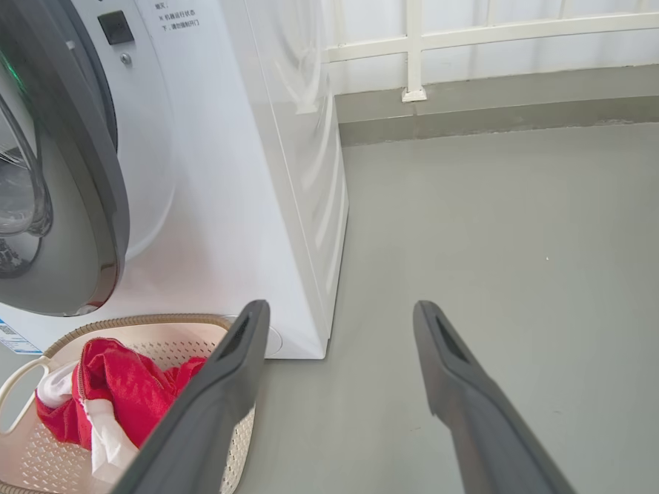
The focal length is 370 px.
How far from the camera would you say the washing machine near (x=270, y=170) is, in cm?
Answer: 36.1 centimeters
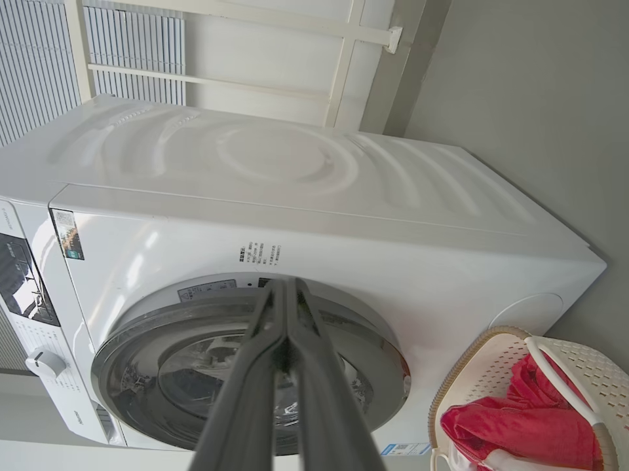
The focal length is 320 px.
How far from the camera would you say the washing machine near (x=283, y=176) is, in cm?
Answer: 48.3 centimeters
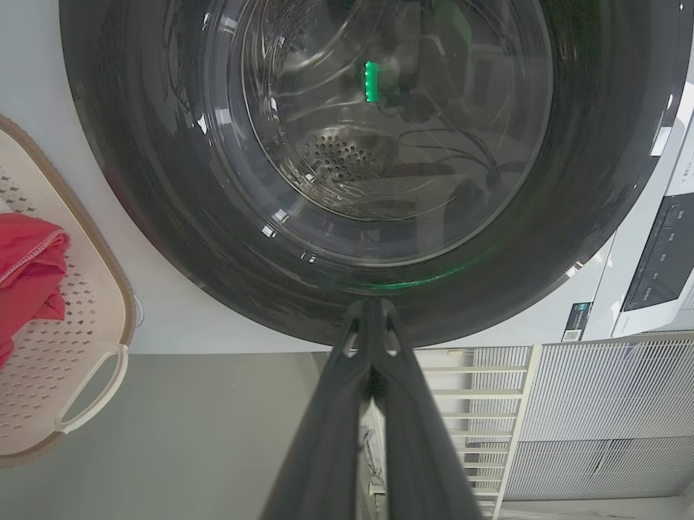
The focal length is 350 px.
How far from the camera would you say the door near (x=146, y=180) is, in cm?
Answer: 36.5 centimeters
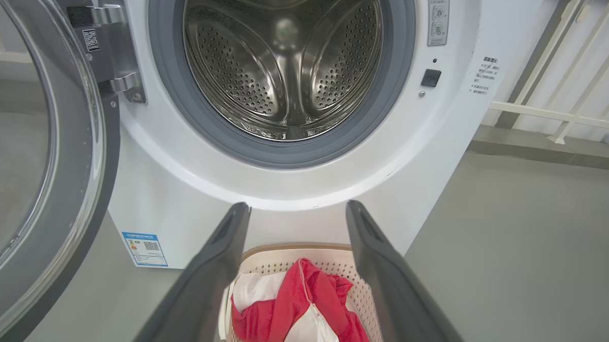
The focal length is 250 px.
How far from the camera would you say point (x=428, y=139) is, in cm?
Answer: 39.8 centimeters
